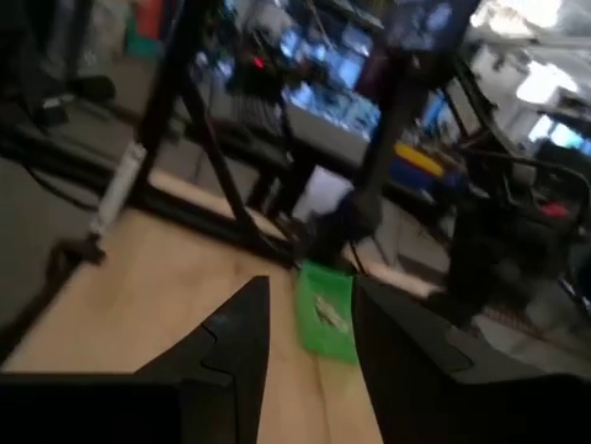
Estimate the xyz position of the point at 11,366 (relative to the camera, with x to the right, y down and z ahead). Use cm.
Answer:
(-25.4, 12.9, 34.0)

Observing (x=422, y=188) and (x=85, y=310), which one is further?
(x=422, y=188)

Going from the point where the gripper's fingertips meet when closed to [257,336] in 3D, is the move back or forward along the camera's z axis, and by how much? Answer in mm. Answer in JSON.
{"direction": "back", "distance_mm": 31}

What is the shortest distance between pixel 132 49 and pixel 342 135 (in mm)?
4802

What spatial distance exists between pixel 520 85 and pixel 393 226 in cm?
248.3

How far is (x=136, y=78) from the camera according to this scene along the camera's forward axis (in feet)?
14.94

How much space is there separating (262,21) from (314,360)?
4.78m

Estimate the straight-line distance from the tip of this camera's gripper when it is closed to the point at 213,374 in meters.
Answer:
0.06

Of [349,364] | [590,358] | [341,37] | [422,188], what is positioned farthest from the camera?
[341,37]

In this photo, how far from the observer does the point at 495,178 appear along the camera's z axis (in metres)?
0.49

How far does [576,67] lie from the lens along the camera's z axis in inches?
180.57

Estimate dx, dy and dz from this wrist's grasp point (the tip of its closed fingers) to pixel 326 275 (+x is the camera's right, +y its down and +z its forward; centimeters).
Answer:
(4.6, 7.0, 55.9)

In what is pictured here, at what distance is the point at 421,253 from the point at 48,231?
3225 millimetres

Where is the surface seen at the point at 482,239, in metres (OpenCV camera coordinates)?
(0.229, 0.022, 0.504)

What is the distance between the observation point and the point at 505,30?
4.73m

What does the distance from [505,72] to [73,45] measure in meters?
4.71

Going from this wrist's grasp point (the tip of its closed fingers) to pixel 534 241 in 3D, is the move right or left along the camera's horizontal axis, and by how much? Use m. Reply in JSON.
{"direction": "right", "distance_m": 0.261}

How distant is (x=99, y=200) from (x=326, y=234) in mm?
389

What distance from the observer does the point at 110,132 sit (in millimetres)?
2943

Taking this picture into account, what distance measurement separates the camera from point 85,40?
3155mm

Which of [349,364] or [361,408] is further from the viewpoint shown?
[349,364]

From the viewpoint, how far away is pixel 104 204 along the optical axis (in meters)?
0.57

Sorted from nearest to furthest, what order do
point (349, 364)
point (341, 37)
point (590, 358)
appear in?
point (349, 364) → point (590, 358) → point (341, 37)

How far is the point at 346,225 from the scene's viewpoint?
692 mm

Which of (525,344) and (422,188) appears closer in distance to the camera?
(422,188)

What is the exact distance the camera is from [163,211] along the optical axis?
0.67 metres

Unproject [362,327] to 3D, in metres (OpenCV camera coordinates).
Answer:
(0.016, 0.025, 0.094)
